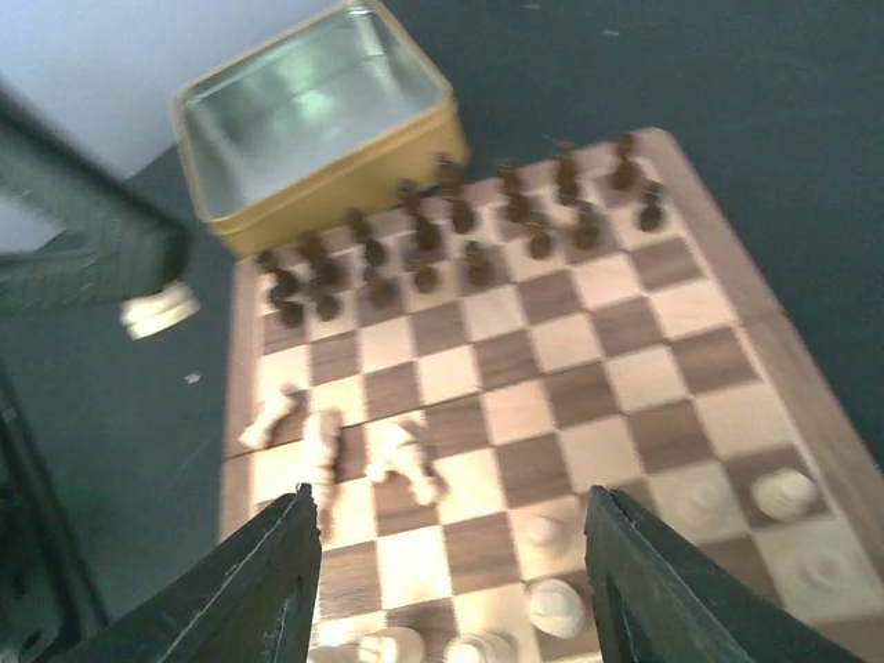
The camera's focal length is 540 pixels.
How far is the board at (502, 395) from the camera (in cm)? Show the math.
True span ≈ 29.6 cm
Opposite edges: (229, 397), (830, 394)
Span in the image = √((830 − 229)² + (397 − 394)²) = 601 px
Distance from the camera = focal length × true span / span in the image = 540 × 29.6 / 601 = 26.6 cm
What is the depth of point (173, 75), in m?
0.547
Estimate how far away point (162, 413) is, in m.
0.349
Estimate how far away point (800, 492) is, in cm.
18.8
